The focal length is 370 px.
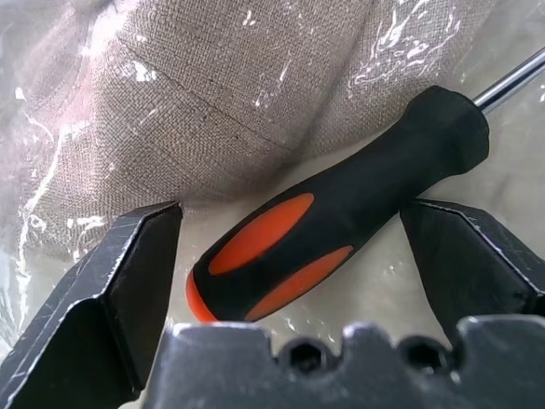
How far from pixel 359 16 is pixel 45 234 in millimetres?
109

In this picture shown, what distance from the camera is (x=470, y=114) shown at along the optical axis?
0.084 meters

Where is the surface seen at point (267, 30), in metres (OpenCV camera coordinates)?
(-0.001, -0.039, 0.082)

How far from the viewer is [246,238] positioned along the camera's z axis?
0.091 meters

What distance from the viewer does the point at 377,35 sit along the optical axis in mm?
89

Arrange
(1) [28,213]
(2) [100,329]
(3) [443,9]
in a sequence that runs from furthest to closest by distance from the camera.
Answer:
(1) [28,213], (3) [443,9], (2) [100,329]

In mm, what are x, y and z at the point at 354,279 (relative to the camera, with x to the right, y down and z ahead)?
(24, 22, 108)

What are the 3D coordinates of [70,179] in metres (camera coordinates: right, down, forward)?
(-0.059, -0.007, 0.106)

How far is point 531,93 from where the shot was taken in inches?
3.55

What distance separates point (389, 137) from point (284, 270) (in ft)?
0.136

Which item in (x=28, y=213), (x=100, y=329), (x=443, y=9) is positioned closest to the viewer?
(x=100, y=329)

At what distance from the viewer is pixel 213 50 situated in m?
0.083

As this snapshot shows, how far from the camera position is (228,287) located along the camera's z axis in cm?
8.9

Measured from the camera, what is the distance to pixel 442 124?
0.086m

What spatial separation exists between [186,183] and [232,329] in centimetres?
5.1

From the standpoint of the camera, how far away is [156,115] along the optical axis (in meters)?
0.087

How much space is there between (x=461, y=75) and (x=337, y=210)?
47mm

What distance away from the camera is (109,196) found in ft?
0.310

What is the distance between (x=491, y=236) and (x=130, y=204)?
8.3cm

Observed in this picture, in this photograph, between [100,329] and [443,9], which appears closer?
[100,329]

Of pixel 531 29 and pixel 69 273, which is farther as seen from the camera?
pixel 531 29
